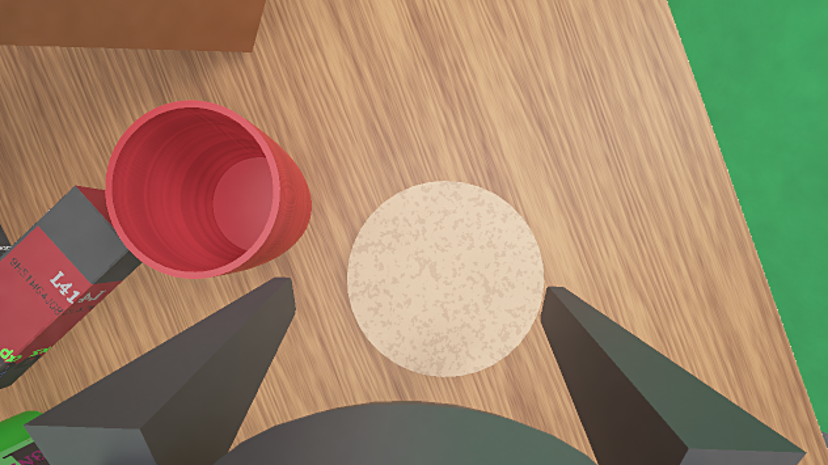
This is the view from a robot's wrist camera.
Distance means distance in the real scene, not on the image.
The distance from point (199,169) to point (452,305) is 143 millimetres.
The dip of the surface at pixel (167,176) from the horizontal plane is 85 degrees.
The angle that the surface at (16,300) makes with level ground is 0 degrees.
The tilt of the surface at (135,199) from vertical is 1 degree.
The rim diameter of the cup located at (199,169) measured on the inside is 62 millimetres.
